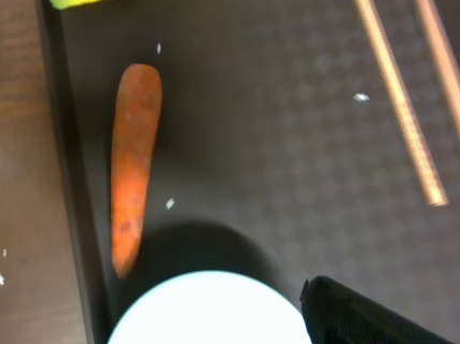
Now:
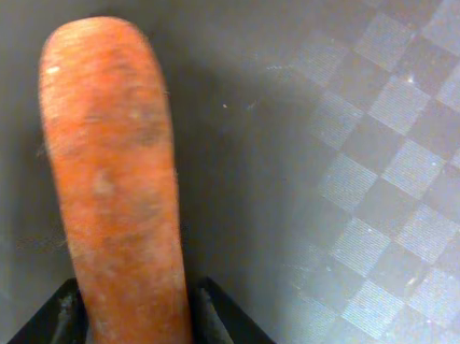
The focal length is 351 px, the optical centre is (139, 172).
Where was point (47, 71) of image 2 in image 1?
[123, 78]
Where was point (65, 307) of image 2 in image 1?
on the gripper
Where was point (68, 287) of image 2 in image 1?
on the gripper
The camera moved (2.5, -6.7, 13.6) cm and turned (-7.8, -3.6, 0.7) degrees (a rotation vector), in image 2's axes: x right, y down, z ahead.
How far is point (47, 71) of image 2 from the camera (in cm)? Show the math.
Match in image 1: (123, 78)
Lens distortion: small
With the camera's turn undone = (123, 78) rotated by (7.8, 3.6, -0.7) degrees = (143, 25)
Shift in x = 143 − 47 = 96 px
Pixels from centre = 143 − 139 = 4 px
Depth = (focal length × move right − pixels from centre × move ahead) ÷ shift = (351 × 2.5 − 4 × 13.6) ÷ 96 = (877.5 − 54.4) ÷ 96 = 823.1 ÷ 96 = 8.6 cm
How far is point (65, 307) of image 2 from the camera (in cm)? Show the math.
Match in image 1: it moves with the camera, so can't triangulate
Depth ≈ 7.5 cm
